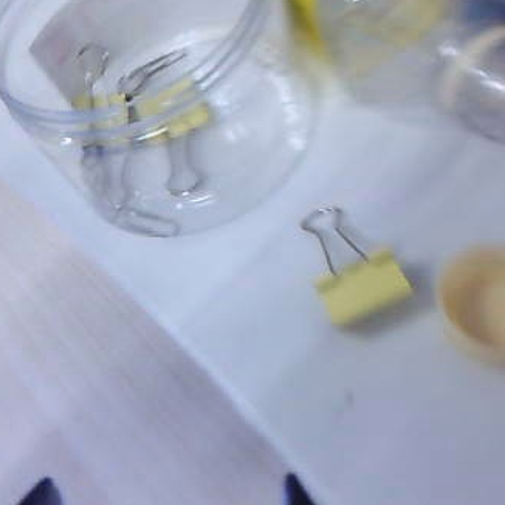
1. Tell me the sideways distance I'd have to cover to line up with the yellow binder clip located at (353, 292).
4.0 cm right
2. How far forward along the approach axis does the yellow binder clip located at (353, 292) sit relative to the gripper's fingertips?
10.5 cm
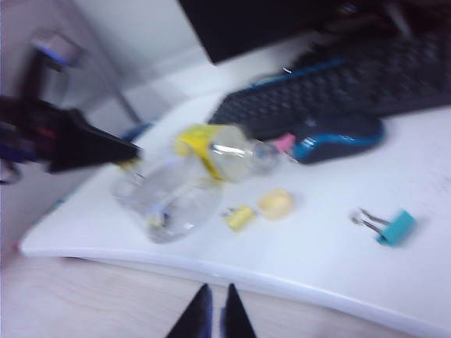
3. Tell me the sideways distance I'd have to cover to line up with the teal clip.
10.4 cm right
4. How far forward along the approach axis does the black keyboard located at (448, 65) sit relative to the gripper's fingertips?
29.7 cm
